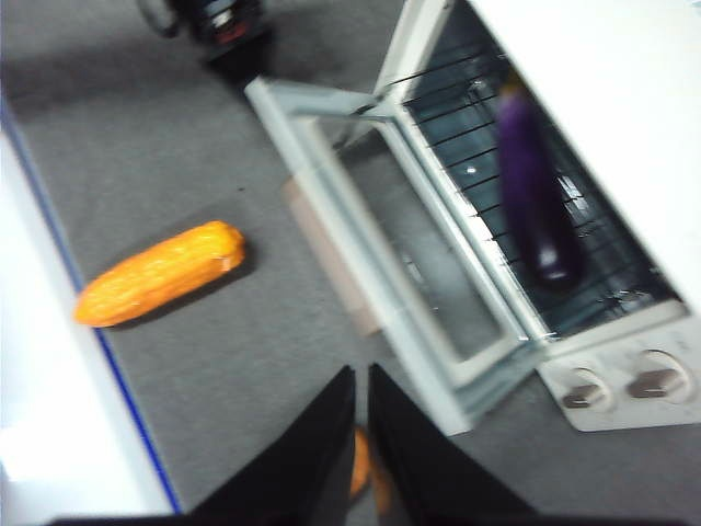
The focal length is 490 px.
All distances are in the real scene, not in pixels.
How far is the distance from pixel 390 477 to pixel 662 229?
27.1 centimetres

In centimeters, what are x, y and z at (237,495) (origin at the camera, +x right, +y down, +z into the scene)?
(-1.7, 3.3, 6.9)

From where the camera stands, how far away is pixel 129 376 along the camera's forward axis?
387mm

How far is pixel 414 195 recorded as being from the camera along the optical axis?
1.635ft

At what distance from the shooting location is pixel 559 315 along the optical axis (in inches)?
15.78

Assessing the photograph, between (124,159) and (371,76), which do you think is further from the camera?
(371,76)

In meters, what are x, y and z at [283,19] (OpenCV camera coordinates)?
(-0.083, -0.266, 0.545)

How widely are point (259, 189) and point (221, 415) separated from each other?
0.675 feet

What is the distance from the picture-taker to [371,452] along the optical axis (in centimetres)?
11.0

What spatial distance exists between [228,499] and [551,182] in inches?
15.48

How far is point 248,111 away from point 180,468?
33.0cm

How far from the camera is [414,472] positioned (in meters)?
0.074

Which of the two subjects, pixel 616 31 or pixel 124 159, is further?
pixel 124 159

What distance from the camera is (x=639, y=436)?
462mm

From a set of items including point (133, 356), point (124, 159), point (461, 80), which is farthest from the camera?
point (461, 80)

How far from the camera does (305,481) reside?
0.072 meters

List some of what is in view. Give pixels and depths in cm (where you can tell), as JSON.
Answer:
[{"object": "wire rack", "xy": [482, 153]}, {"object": "eggplant", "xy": [533, 197], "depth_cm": 40.3}]

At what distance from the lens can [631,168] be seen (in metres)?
0.298
